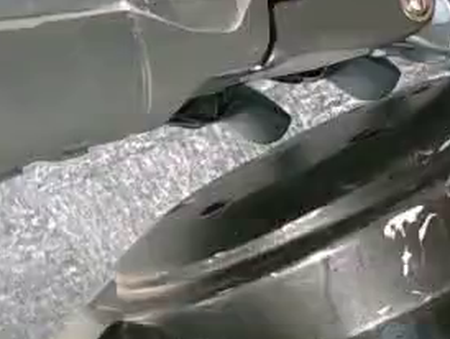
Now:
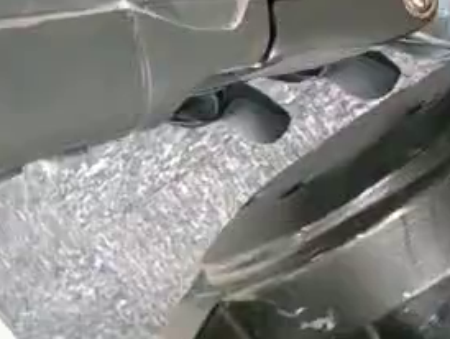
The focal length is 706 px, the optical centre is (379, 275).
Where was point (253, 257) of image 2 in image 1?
[162, 276]
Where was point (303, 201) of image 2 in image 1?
[225, 221]
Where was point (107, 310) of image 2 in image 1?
[55, 275]
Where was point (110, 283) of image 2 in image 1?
[62, 248]
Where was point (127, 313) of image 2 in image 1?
[76, 281]
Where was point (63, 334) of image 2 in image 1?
[7, 294]
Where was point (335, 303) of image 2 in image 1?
out of view
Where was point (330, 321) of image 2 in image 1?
out of view
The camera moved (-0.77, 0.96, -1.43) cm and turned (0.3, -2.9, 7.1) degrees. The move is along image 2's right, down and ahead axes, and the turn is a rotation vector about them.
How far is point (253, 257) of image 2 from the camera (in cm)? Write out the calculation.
Match in image 1: (162, 276)
Lens distortion: small
With the camera's turn undone = (162, 276) rotated by (-0.3, 2.9, -7.1) degrees = (202, 304)
Shift in x = 202 − 253 = -51 px
Pixels from centre = 202 − 379 = -177 px
Depth = (focal length × move right − pixels from centre × move ahead) / shift = (706 × (-0.77) − (-177) × (-1.43)) / (-51) = (-543.62 − 253.11) / (-51) = -796.73 / (-51) = 15.6 cm
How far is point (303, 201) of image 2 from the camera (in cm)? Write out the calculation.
Match in image 1: (225, 221)
Lens distortion: small
With the camera's turn undone = (225, 221) rotated by (-0.3, 2.9, -7.1) degrees = (257, 242)
Shift in x = 257 − 303 = -46 px
Pixels from centre = 257 − 379 = -122 px
Depth = (focal length × move right − pixels from centre × move ahead) / shift = (706 × (-0.77) − (-122) × (-1.43)) / (-46) = (-543.62 − 174.46) / (-46) = -718.08 / (-46) = 15.6 cm
